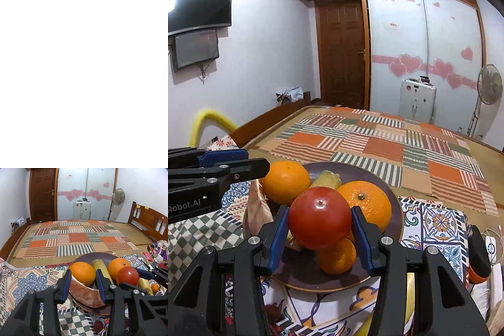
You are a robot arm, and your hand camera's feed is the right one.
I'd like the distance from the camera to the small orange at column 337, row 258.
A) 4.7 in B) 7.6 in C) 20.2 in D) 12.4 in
A

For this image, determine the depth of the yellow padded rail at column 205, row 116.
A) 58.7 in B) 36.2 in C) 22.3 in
B

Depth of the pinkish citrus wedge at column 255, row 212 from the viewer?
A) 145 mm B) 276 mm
A

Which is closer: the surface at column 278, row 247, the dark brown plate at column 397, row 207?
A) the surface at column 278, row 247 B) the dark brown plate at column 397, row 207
A

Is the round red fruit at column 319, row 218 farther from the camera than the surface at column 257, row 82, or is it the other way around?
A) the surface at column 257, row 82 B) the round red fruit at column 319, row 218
A

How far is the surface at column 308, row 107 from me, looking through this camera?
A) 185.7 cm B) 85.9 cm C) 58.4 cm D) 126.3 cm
D

